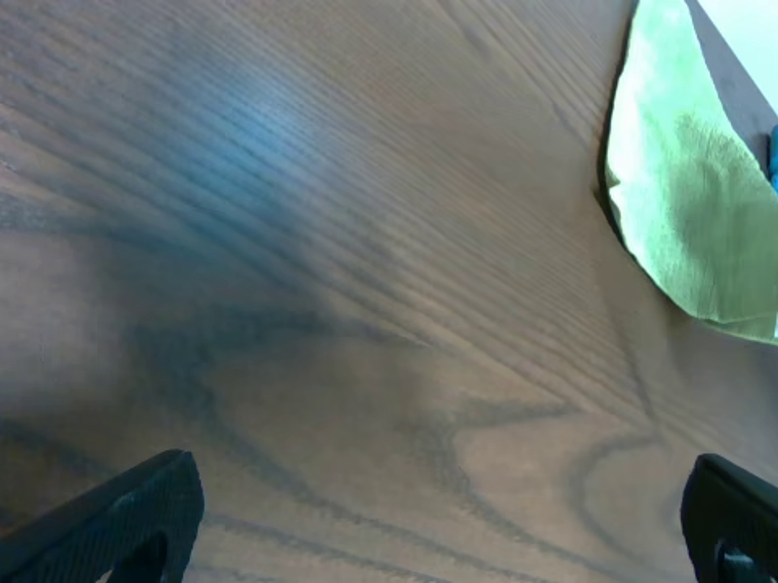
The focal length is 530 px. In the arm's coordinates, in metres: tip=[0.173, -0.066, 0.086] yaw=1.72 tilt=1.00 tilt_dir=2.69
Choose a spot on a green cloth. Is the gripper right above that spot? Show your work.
Green cloth: at (730, 258)
Going straight down, the gripper lands at: (226, 468)
Offset right in the image ≈ 0.324 m
Offset up in the image ≈ 0.142 m
Image right, in the arm's axes = (cos(yaw), sin(yaw)) = (cos(1.72), sin(1.72)) = (-0.149, 0.989)
Image up, in the arm's axes = (-sin(yaw), cos(yaw)) = (-0.989, -0.149)
Move = offset right * image right + offset up * image up = 0.324 * (-0.149, 0.989) + 0.142 * (-0.989, -0.149) = (-0.189, 0.299) m
Goal = tip + move = (0.173, -0.066) + (-0.189, 0.299) = (-0.016, 0.233) m
Distance to move = sqrt((-0.189)^2 + 0.299^2) = 0.354 m
Lined up (within 0.02 m)? 0.354 >= 0.02, so no
